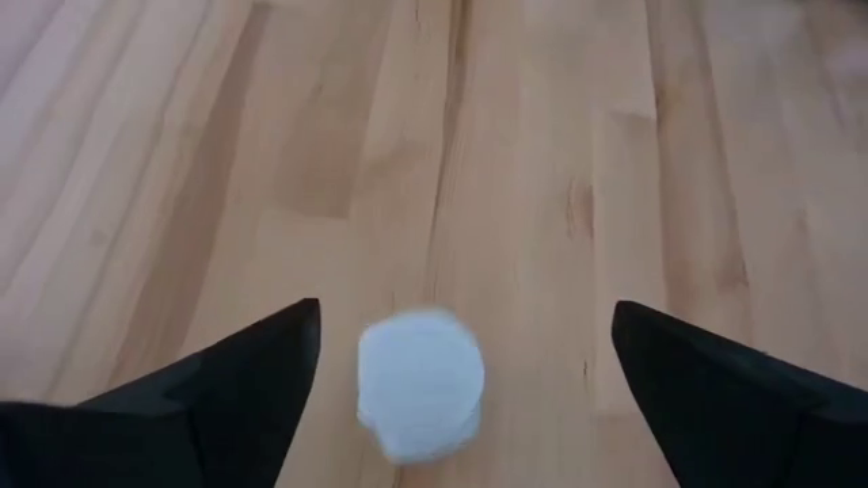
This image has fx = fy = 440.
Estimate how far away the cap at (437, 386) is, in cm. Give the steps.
Actual size ≈ 3.8 cm
Edges: (358, 386), (483, 386)
Apparent size = 483 − 358 = 125 px
Distance from the camera = focal length × actual size / apparent size = 440 × 3.8 / 125 = 13.4 cm
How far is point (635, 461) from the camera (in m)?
0.209
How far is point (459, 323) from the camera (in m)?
0.226
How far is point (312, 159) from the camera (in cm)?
25.3
